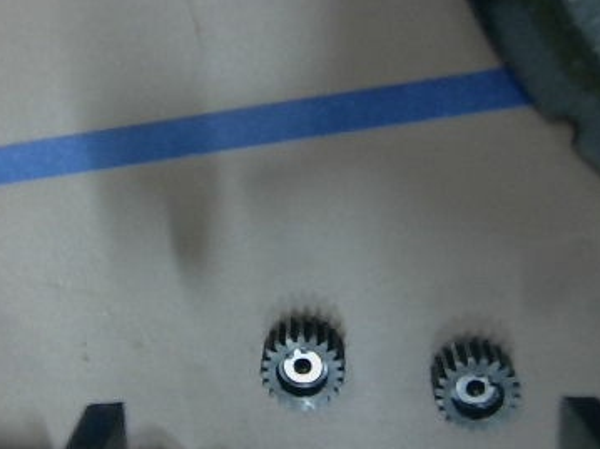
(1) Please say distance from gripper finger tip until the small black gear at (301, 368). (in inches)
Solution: roughly 1.7 in
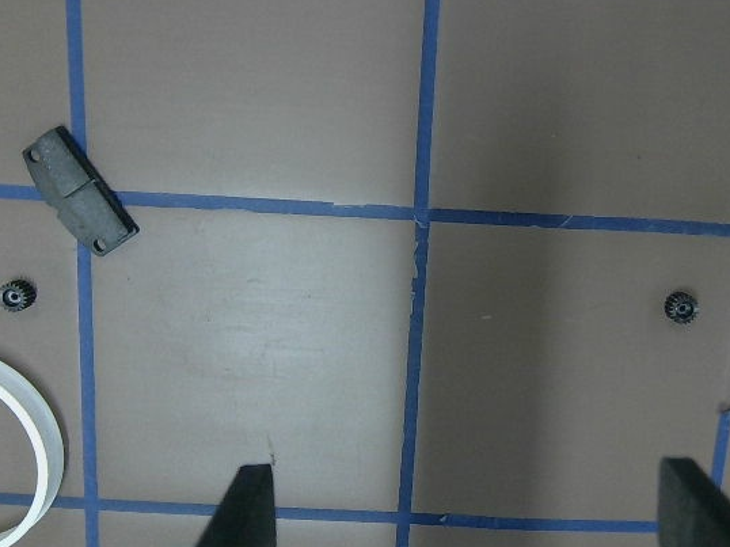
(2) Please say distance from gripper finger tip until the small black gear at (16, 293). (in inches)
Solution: roughly 14.1 in
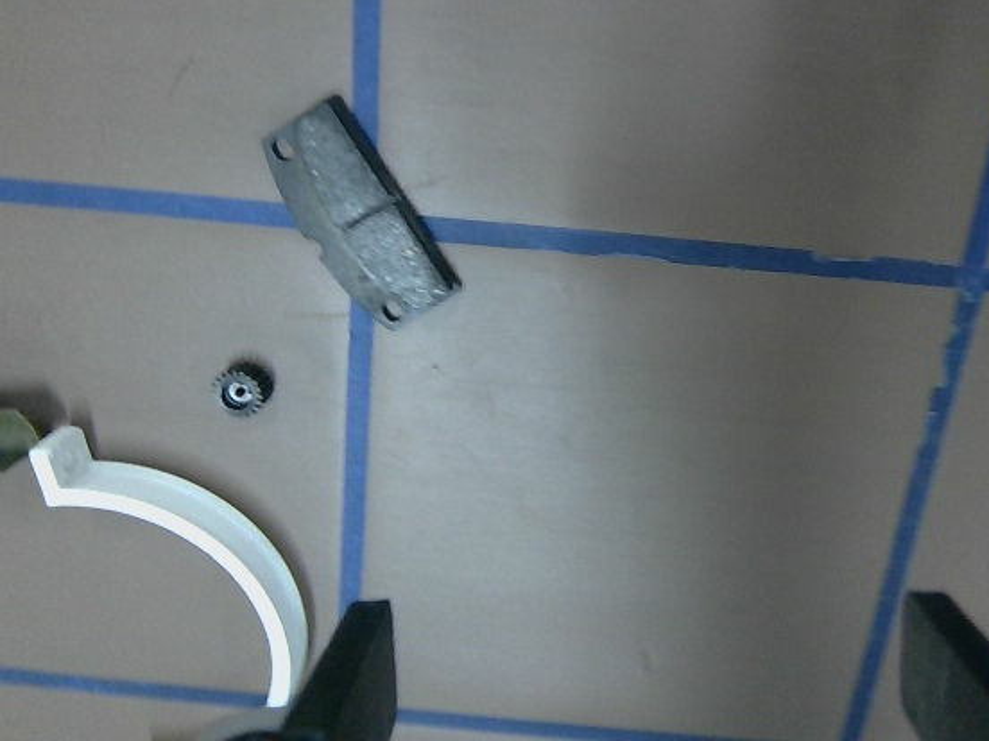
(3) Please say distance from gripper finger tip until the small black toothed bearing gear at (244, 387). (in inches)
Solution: roughly 9.3 in
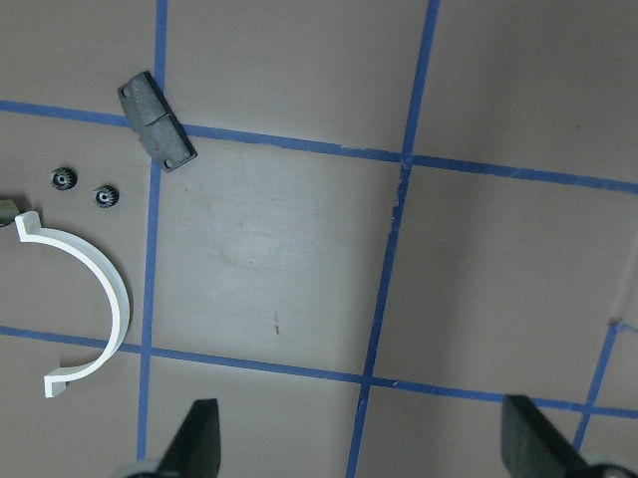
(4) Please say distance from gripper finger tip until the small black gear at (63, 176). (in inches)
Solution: roughly 16.1 in
